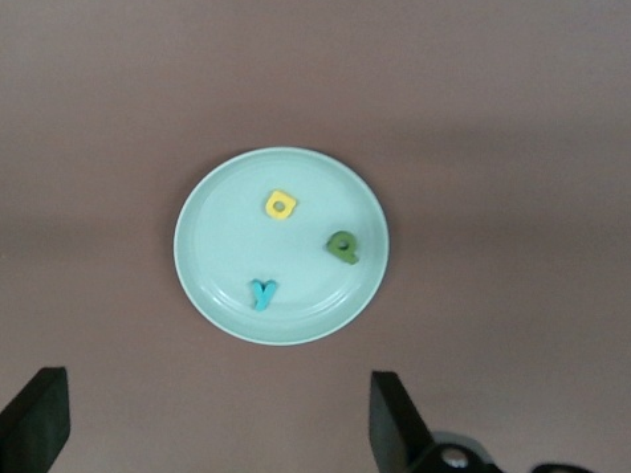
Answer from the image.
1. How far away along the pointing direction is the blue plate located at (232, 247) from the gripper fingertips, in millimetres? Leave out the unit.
333
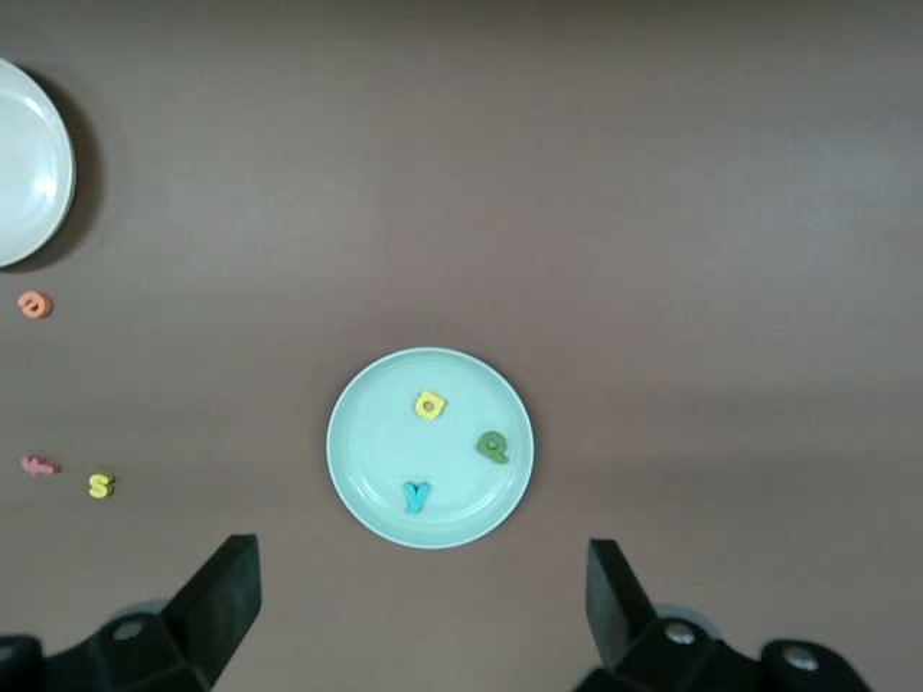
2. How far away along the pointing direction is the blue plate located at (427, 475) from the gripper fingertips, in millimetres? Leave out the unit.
384
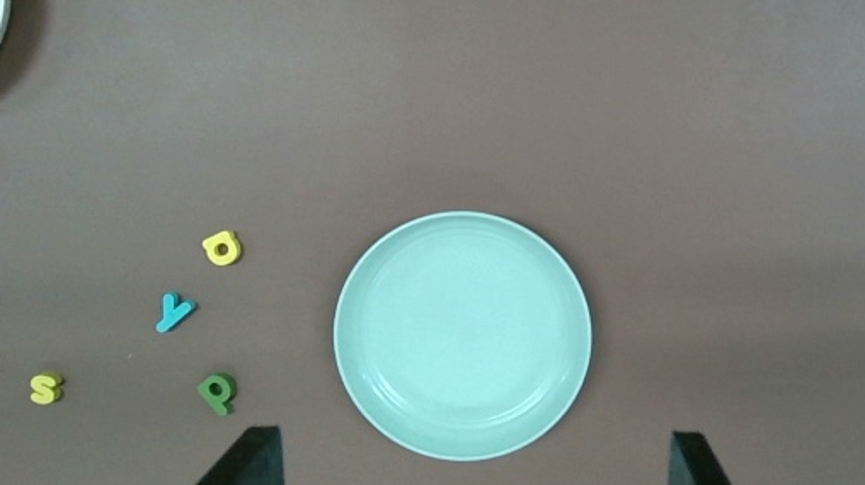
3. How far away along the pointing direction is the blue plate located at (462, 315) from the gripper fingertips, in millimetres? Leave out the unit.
357
